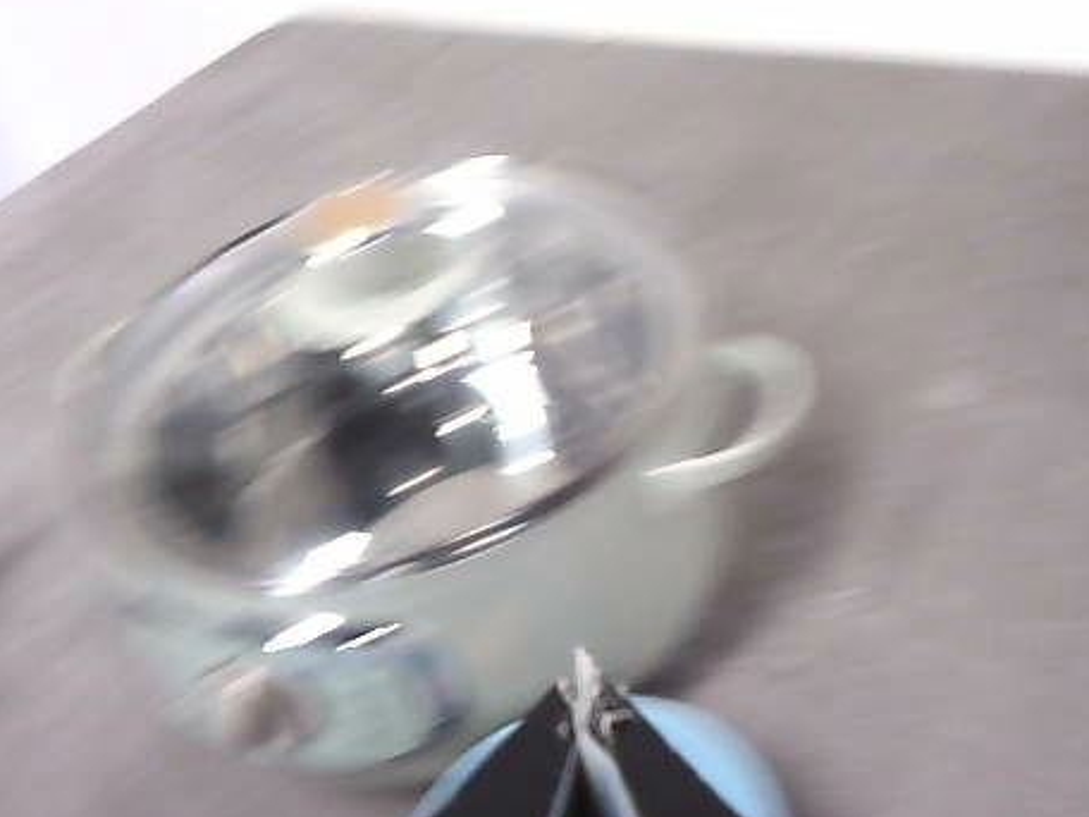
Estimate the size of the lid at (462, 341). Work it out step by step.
Actual size: about 23.0 cm
Endpoints: (106, 520), (658, 244)
Size in the image = sqrt((658 - 106)^2 + (520 - 244)^2) = 617 px
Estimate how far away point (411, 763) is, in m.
0.389
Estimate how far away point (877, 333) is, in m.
0.578
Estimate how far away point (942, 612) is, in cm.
44.8
